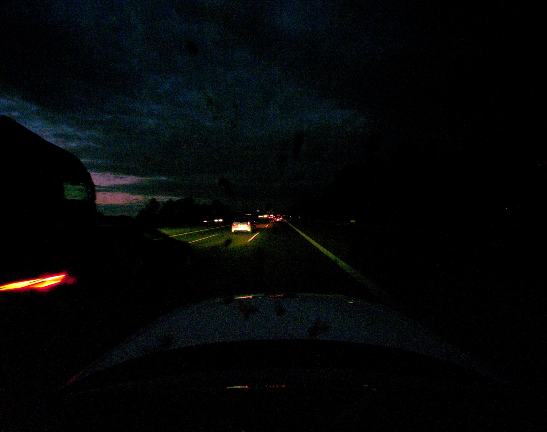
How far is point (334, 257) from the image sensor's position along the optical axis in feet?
24.0

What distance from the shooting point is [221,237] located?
15725mm

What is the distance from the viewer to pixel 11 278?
195cm

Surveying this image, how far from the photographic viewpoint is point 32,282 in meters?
2.05

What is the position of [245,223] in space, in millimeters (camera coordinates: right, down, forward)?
(-2588, 715, 16529)

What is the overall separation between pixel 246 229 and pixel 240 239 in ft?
9.05

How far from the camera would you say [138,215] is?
1963 inches

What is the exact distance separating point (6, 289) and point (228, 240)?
37.9ft

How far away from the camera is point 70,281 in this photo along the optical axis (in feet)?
7.73

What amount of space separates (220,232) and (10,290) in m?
19.6

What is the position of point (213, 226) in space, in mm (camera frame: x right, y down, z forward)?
(-9476, 1682, 30281)

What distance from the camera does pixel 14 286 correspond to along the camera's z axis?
1.91 metres

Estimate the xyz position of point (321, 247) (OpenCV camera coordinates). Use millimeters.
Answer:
(2084, 1524, 9748)

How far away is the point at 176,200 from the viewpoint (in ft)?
221

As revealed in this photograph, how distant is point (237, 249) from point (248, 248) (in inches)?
20.5

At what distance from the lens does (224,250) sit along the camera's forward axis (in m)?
9.27
